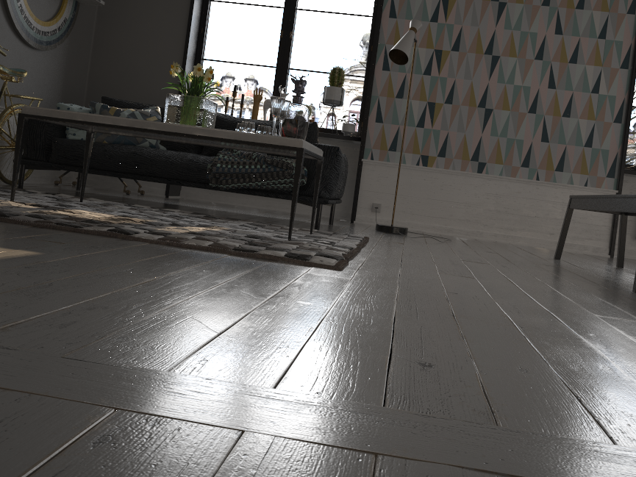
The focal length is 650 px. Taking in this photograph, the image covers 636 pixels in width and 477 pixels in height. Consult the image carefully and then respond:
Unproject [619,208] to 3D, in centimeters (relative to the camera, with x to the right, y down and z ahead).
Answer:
(159, -16, 337)

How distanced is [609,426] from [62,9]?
19.1 feet

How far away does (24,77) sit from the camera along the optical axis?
5.33 m

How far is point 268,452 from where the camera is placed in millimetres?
739

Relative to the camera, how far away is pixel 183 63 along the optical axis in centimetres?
612

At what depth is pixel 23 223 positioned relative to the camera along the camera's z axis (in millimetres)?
2568

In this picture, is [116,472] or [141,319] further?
[141,319]

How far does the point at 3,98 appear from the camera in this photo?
201 inches

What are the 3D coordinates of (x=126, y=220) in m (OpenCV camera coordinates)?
(-0.89, -0.08, 3.06)

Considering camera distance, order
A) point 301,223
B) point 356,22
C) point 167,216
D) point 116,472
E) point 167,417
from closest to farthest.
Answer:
1. point 116,472
2. point 167,417
3. point 167,216
4. point 301,223
5. point 356,22

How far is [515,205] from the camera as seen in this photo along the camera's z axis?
19.0 ft

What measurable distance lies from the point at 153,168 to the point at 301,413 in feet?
12.6

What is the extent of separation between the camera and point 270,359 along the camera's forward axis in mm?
1108

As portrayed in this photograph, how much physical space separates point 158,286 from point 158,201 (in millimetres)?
3857

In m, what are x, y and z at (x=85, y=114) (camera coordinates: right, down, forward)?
(-1.15, -0.62, 3.22)

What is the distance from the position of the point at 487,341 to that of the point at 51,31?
5228 millimetres

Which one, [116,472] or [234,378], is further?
[234,378]

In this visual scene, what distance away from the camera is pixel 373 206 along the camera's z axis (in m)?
5.97

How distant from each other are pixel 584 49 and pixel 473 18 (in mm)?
1035

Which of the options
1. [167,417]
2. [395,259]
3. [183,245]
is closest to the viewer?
[167,417]

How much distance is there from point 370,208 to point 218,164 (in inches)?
78.0

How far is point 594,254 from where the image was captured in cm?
571

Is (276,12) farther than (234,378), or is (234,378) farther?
(276,12)
